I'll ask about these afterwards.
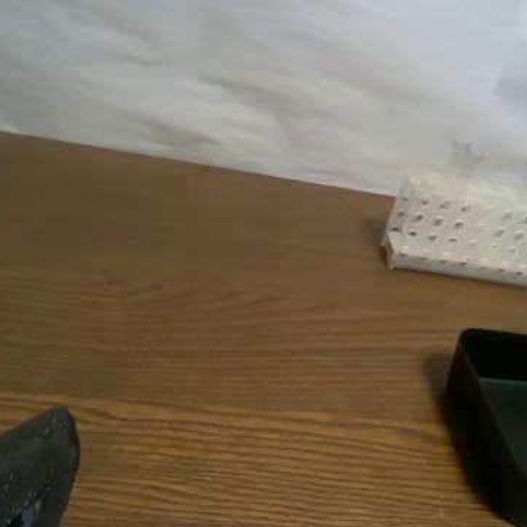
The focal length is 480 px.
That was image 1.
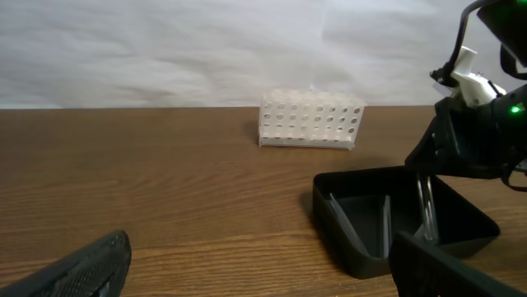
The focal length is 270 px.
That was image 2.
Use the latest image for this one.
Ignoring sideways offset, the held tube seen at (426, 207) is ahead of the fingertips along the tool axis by 203 millimeters.
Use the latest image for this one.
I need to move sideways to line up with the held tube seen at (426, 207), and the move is 195 millimeters to the right.
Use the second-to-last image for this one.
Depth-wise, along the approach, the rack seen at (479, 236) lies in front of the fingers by 383 millimeters.
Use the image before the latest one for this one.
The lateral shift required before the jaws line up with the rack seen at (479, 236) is 153 millimeters to the right.
